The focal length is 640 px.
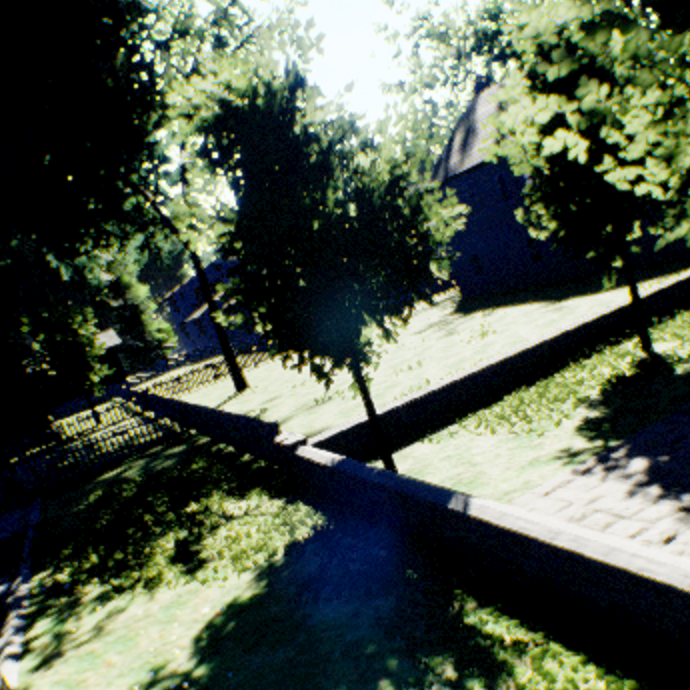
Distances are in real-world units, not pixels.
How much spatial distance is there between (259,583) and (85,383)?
108ft

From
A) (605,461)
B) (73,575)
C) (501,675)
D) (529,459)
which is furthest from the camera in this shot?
(73,575)

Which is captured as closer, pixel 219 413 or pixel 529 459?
pixel 529 459

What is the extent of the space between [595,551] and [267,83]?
8.81 meters

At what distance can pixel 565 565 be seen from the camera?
238 inches

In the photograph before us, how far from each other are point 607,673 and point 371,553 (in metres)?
4.17

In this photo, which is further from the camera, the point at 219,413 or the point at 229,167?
the point at 219,413

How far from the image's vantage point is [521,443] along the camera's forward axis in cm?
1143

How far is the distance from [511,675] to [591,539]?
144 cm

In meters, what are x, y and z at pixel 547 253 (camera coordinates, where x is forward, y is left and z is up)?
(33.48, -10.33, 4.52)

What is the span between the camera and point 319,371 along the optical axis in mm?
11617

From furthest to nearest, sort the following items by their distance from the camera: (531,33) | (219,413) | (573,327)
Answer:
(219,413)
(573,327)
(531,33)

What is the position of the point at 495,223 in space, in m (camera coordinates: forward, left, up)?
(36.26, -8.26, 6.50)

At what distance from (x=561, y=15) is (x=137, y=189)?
29.4 m

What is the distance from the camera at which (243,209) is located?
10.1 metres

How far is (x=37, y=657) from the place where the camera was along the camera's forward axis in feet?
30.0

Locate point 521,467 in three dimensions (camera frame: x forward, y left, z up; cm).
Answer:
(1031, -289, -203)

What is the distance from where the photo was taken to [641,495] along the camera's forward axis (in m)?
8.04

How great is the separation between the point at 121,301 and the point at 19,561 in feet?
192

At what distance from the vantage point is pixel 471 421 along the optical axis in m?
13.7

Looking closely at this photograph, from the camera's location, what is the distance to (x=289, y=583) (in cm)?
884

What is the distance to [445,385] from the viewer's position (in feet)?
47.9

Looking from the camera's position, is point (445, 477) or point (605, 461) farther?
point (445, 477)
